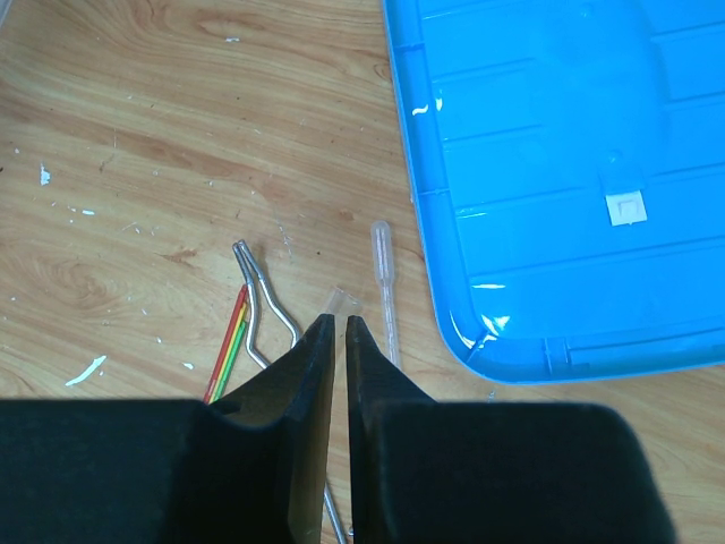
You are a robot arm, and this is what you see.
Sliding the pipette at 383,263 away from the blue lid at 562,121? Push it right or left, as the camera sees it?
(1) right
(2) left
(2)
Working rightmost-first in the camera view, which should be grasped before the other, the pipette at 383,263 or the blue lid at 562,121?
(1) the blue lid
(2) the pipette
(1)
